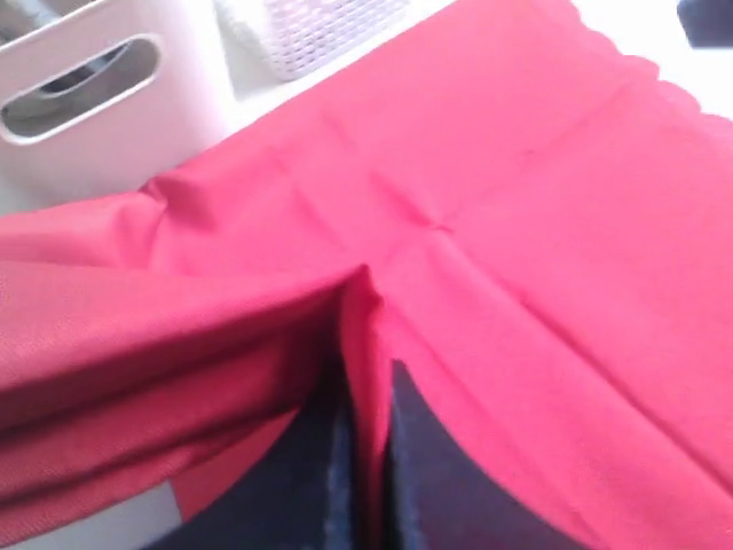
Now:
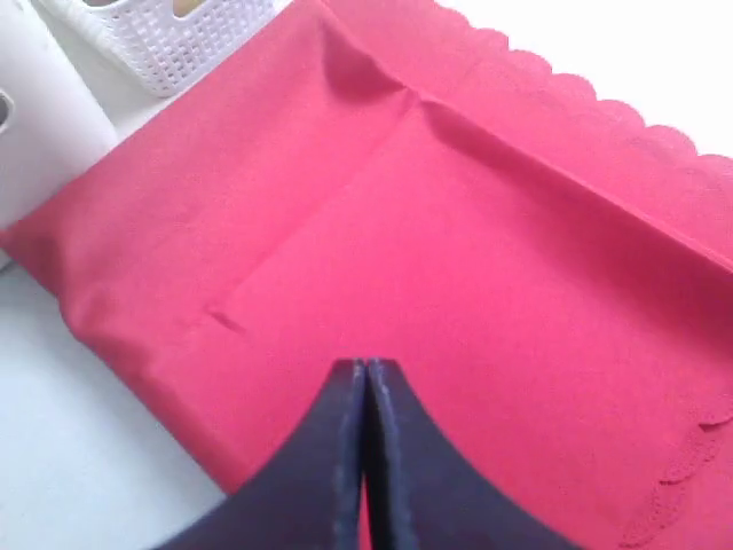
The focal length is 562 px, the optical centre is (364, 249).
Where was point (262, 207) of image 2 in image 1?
[384, 204]
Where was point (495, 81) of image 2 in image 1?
[645, 110]
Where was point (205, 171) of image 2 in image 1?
[329, 158]
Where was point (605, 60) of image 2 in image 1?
out of view
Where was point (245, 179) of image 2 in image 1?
[369, 172]
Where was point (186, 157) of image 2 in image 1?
[312, 140]
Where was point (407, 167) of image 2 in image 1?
[543, 185]
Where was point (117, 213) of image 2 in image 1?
[235, 187]
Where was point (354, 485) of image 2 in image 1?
on the gripper
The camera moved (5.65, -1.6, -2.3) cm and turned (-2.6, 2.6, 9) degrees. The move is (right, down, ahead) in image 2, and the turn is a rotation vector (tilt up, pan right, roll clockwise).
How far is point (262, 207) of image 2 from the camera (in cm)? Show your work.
Same point in image 1: (384, 204)
Lens distortion: small
Without the rotation = (384, 204) rotated by (2.6, -2.6, -9) degrees = (349, 178)
Disparity in x = 349 − 262 = 87 px
Pixels from centre = 349 − 364 = -15 px
Depth = (focal length × move right − pixels from centre × move ahead) ÷ disparity = (562 × 5.65 − (-15) × (-2.3)) ÷ 87 = (3175.3 − 34.5) ÷ 87 = 3140.8 ÷ 87 = 36.1 cm
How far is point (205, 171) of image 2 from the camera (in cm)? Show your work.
Same point in image 1: (329, 158)
Lens distortion: small
Without the rotation = (329, 158) rotated by (2.6, -2.6, -9) degrees = (287, 140)
Disparity in x = 287 − 205 = 82 px
Pixels from centre = 287 − 364 = -77 px
Depth = (focal length × move right − pixels from centre × move ahead) ÷ disparity = (562 × 5.65 − (-77) × (-2.3)) ÷ 82 = (3175.3 − 177.1) ÷ 82 = 2998.2 ÷ 82 = 36.6 cm
